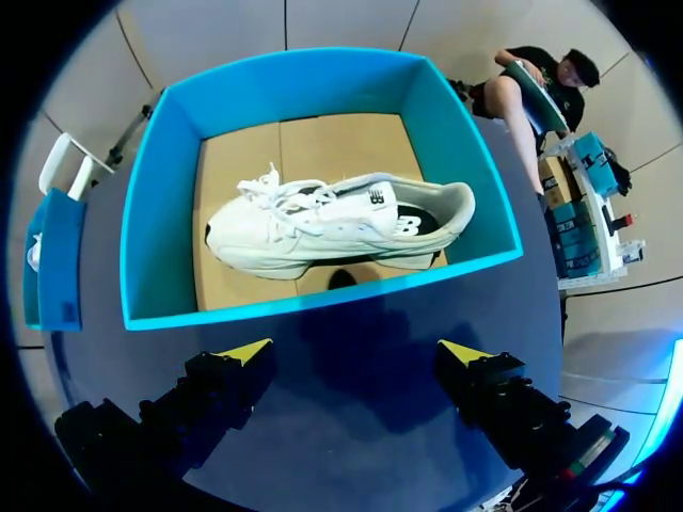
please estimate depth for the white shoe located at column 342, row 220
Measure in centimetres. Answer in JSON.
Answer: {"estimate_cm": 18.0}
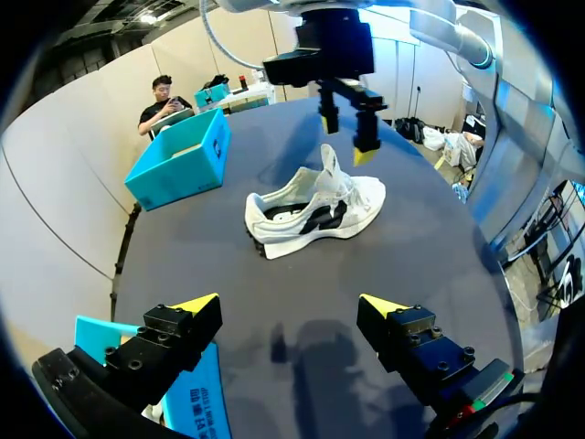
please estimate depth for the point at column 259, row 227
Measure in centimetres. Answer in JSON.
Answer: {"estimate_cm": 30.9}
